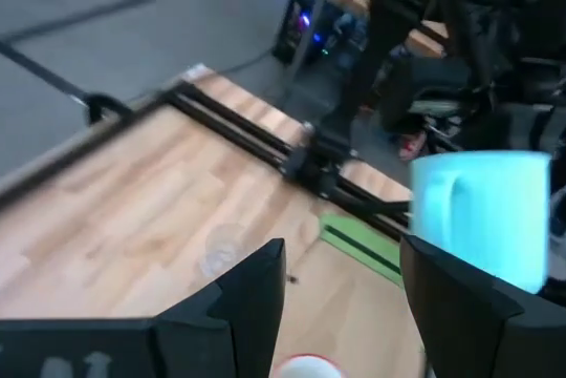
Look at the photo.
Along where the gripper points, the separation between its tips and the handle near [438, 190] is 9.1 cm.
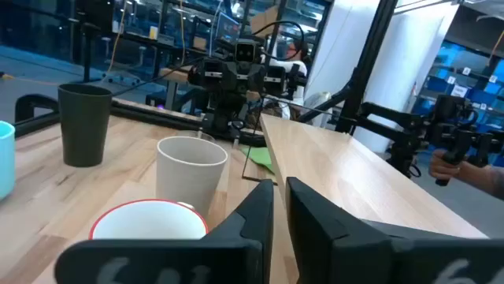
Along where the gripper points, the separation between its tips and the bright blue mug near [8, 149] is 18.9 cm.
